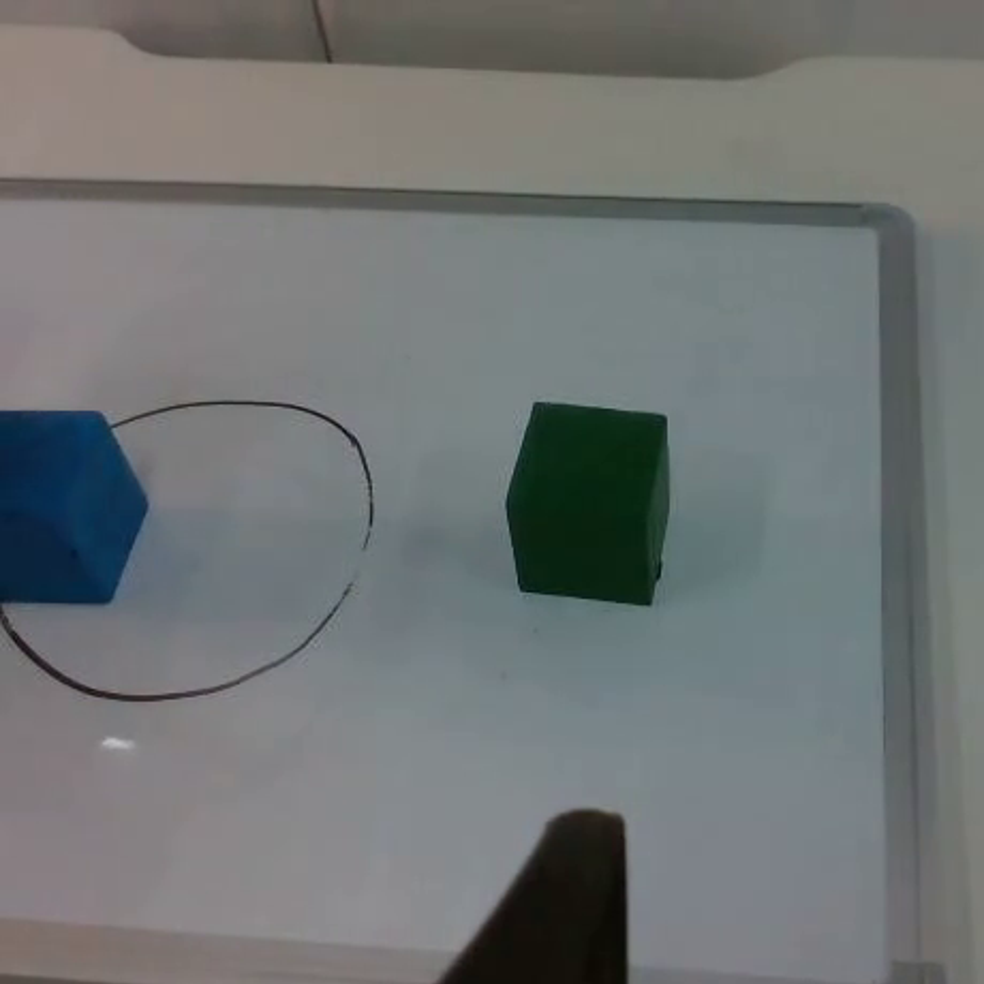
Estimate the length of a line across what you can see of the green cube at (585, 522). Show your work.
Physical span ≈ 6.8 cm
Edges: (577, 596), (598, 407)
Apparent span = √((598 − 577)² + (596 − 407)²) = 190 px
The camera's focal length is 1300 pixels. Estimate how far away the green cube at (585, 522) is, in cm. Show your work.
Distance from the camera = focal length × physical span ÷ apparent span = 1300 × 6.8 ÷ 190 = 46.5 cm
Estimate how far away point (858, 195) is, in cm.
63.2
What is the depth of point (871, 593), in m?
0.47
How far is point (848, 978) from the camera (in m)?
0.38
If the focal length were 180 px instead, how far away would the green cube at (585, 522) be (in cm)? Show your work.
Distance from the camera = focal length × physical span ÷ apparent span = 180 × 6.8 ÷ 190 = 6.4 cm
